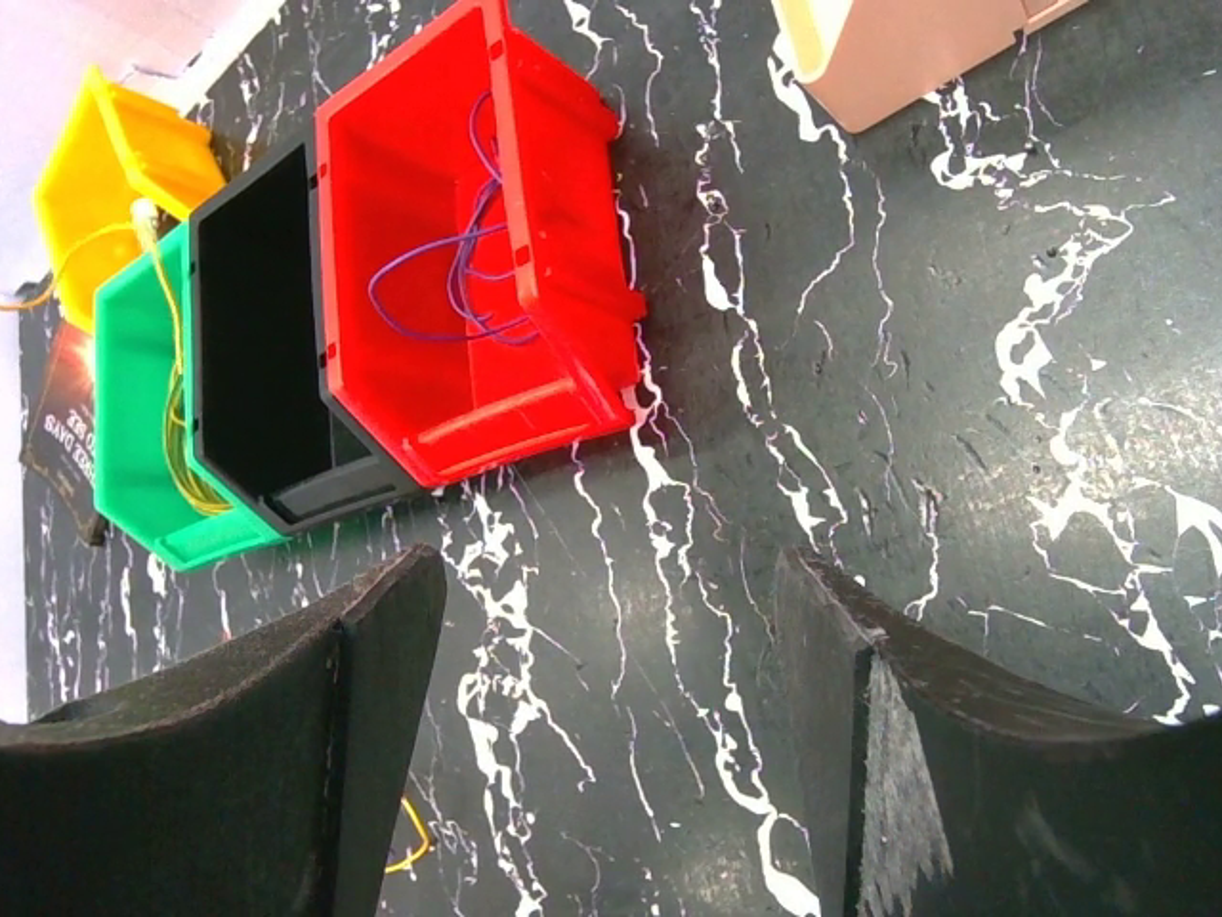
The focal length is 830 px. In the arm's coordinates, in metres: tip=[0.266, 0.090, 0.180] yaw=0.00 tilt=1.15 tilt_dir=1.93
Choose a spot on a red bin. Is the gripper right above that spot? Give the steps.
Red bin: pixel (512, 109)
Going straight down, the gripper lands at: (920, 575)
Gap right in the image ≈ -0.114 m
Gap up in the image ≈ 0.173 m
Image right, in the arm's axes = (cos(yaw), sin(yaw)) = (cos(0.00), sin(0.00)) = (1.000, 0.000)
Image up, in the arm's axes = (-sin(yaw), cos(yaw)) = (0.000, 1.000)
Move = gap right * image right + gap up * image up = -0.114 * (1.000, 0.000) + 0.173 * (0.000, 1.000) = (-0.114, 0.173) m
New position = tip + move = (0.266, 0.090) + (-0.114, 0.173) = (0.152, 0.263) m
Length of the move = sqrt((-0.114)^2 + 0.173^2) = 0.207 m
Lined up (within 0.02 m)? 0.207 >= 0.02, so no
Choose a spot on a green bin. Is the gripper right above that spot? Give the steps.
Green bin: pixel (191, 539)
Going straight down, the gripper lands at: (920, 575)
Gap right in the image ≈ -0.416 m
Gap up in the image ≈ 0.028 m
Image right, in the arm's axes = (cos(yaw), sin(yaw)) = (cos(0.00), sin(0.00)) = (1.000, 0.000)
Image up, in the arm's axes = (-sin(yaw), cos(yaw)) = (0.000, 1.000)
Move = gap right * image right + gap up * image up = -0.416 * (1.000, 0.000) + 0.028 * (0.000, 1.000) = (-0.416, 0.028) m
New position = tip + move = (0.266, 0.090) + (-0.416, 0.028) = (-0.150, 0.118) m
Length of the move = sqrt((-0.416)^2 + 0.028^2) = 0.417 m
Lined up (within 0.02 m)? 0.417 >= 0.02, so no
